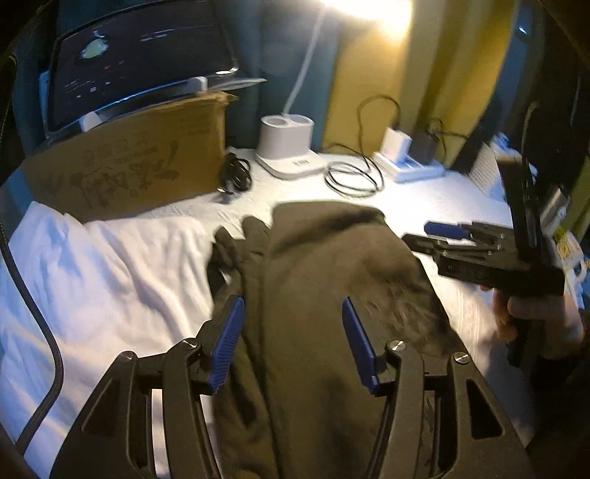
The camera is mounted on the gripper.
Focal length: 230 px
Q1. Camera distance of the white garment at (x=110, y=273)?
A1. 139 mm

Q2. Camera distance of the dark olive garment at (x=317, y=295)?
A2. 171 mm

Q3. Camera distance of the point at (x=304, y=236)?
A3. 205 mm

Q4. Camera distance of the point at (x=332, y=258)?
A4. 203 mm

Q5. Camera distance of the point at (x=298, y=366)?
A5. 125 mm

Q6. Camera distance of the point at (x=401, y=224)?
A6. 294 mm

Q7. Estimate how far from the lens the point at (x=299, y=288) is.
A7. 169 mm

